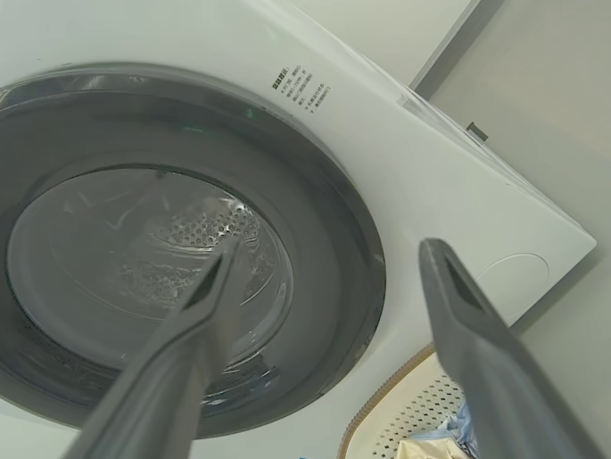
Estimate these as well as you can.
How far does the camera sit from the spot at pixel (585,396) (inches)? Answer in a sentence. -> In this image, the depth of the spot at pixel (585,396) is roughly 17.9 in.
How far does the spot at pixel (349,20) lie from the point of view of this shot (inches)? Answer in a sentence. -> The scene depth at the spot at pixel (349,20) is 36.4 in.
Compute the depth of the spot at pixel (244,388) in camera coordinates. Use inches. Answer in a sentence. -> The spot at pixel (244,388) is at a depth of 20.0 in.
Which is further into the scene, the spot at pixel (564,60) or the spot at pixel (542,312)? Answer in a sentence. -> Of the spot at pixel (564,60) and the spot at pixel (542,312), the one sitting further away is the spot at pixel (564,60).
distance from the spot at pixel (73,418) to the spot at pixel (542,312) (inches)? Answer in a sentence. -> From the spot at pixel (73,418) to the spot at pixel (542,312) it is 22.7 in.
